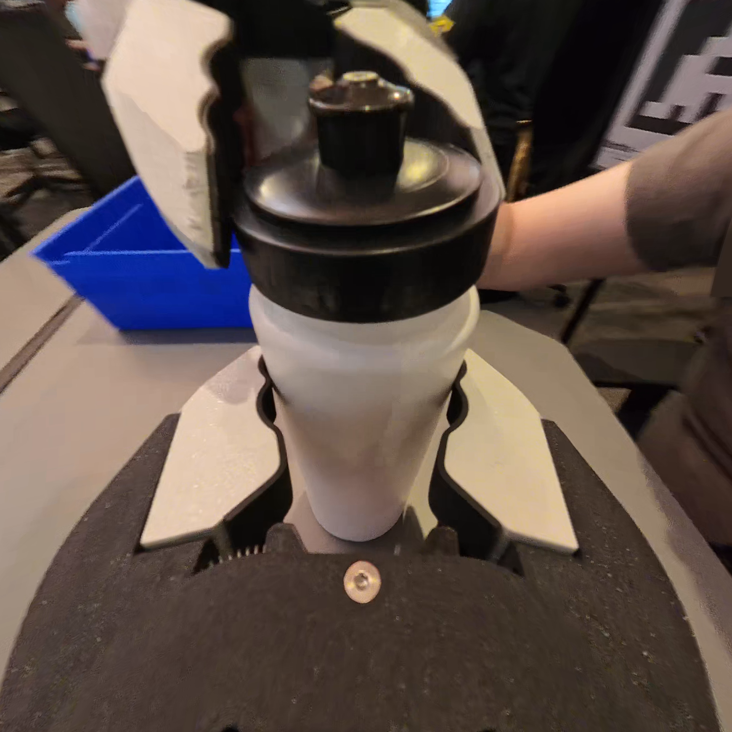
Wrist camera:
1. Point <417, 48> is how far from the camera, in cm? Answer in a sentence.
Point <417, 48> lies at roughly 10.0 centimetres from the camera.
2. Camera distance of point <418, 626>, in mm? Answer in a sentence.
The camera is separated from point <418, 626> by 45 millimetres.
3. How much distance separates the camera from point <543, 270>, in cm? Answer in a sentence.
Measured from the camera, point <543, 270> is 32.2 centimetres away.
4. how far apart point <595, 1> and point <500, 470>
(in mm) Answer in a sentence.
The vector from point <595, 1> to point <500, 470> has a length of 1059 millimetres.
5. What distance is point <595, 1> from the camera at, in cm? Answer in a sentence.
Measured from the camera, point <595, 1> is 63.6 centimetres away.
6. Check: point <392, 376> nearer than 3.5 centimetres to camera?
no
